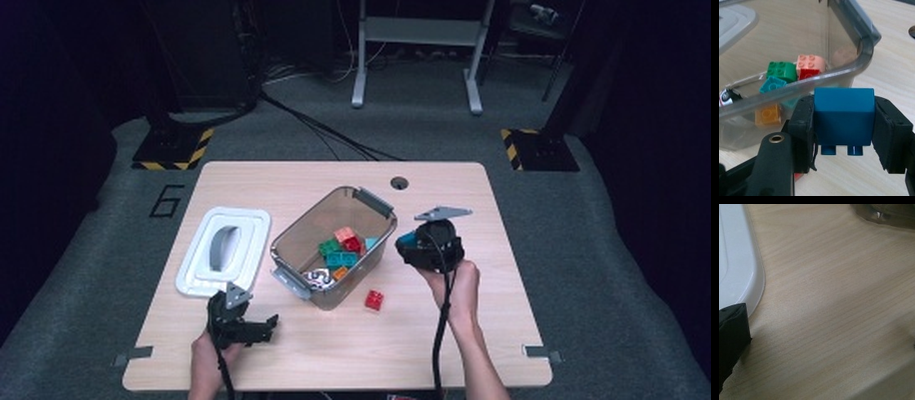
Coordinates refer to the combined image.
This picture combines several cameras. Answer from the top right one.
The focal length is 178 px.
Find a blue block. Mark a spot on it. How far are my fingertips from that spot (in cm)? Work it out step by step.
Where the fingertips would meet: at (841, 111), depth: about 11.2 cm
Blue block: at (843, 115), depth: about 9.5 cm
Forward = object depth - fingertip depth = 9.5 - 11.2 = -1.7 cm
Right of the fingertips: about 0.0 cm
Down from the fingertips: about 0.1 cm
Straight-line distance = sqrt(forward^2 + right^2 + down^2) = sqrt((-1.7)^2 + 0.0^2 + 0.1^2) = 1.7 cm
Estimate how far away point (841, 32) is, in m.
0.224
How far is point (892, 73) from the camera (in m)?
0.310
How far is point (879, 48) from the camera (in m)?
0.340
